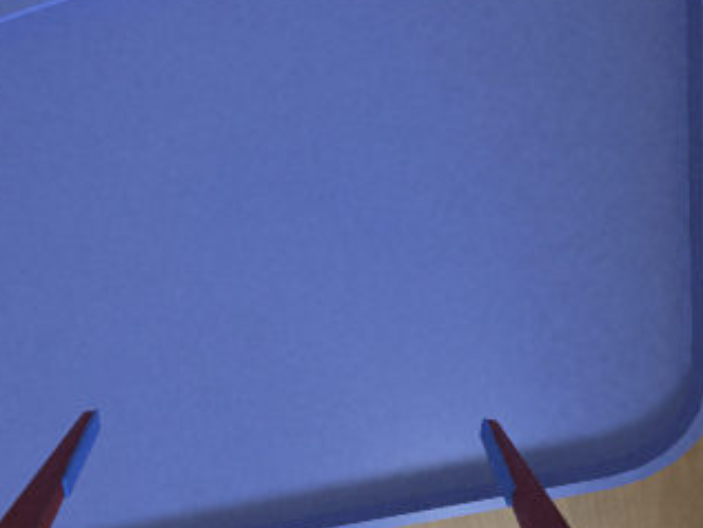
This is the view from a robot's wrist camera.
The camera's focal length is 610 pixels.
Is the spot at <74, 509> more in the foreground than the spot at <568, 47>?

nope

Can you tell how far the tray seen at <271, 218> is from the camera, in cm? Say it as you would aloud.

eighteen centimetres

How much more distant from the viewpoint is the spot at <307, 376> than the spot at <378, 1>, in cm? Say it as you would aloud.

four centimetres

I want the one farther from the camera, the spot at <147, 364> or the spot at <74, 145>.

the spot at <147, 364>

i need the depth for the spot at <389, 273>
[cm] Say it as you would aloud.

nineteen centimetres

